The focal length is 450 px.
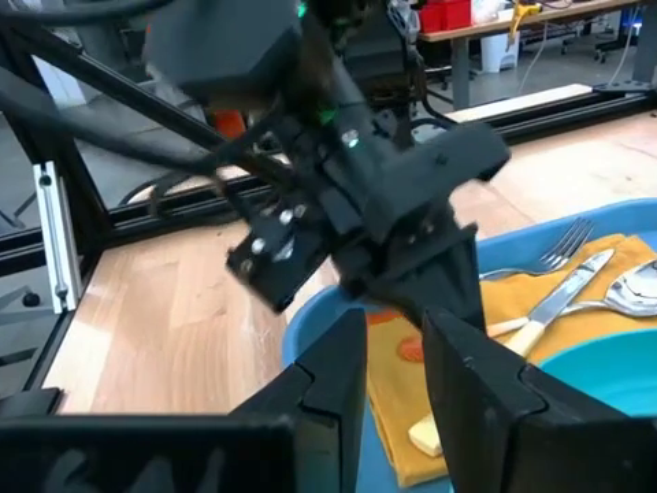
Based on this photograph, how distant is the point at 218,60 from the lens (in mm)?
168

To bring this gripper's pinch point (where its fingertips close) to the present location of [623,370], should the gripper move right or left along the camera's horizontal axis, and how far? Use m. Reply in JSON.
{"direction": "right", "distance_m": 0.144}

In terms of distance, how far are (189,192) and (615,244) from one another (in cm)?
45.1

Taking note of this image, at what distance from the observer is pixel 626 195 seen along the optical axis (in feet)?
1.31

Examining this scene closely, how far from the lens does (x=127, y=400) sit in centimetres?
30.0

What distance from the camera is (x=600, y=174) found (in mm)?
442

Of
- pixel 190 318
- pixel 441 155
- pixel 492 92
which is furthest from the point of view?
pixel 492 92

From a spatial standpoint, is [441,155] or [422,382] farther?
[422,382]

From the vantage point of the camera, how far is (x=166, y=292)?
40.6 centimetres

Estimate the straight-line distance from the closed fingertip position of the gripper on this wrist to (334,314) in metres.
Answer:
0.21

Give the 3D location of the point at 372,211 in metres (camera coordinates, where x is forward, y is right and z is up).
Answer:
(0.167, 0.017, 0.013)

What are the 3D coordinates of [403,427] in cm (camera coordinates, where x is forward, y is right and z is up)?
(23.4, 4.0, -9.7)

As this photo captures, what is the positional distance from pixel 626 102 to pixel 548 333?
45.4 centimetres

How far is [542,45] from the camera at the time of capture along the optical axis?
4.02 m

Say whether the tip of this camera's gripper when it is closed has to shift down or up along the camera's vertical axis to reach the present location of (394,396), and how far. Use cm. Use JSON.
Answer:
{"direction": "down", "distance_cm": 6.7}

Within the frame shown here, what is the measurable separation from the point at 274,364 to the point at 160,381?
80 millimetres

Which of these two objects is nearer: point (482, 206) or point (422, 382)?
point (422, 382)

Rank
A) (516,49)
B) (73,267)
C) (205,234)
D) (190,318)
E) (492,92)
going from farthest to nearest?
1. (516,49)
2. (492,92)
3. (205,234)
4. (73,267)
5. (190,318)

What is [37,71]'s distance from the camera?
41.6cm

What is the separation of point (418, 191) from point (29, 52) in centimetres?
41.2

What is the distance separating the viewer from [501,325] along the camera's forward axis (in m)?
0.28

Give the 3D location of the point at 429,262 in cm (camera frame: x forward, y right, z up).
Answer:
(20.4, 4.7, -0.7)

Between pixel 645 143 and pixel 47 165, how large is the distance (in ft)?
2.11

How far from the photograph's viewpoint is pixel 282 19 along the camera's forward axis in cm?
16.3

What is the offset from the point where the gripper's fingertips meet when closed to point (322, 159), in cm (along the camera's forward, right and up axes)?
(9.4, -1.9, 5.9)

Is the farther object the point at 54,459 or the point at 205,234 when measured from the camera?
the point at 205,234

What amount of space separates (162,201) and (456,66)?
2.17 metres
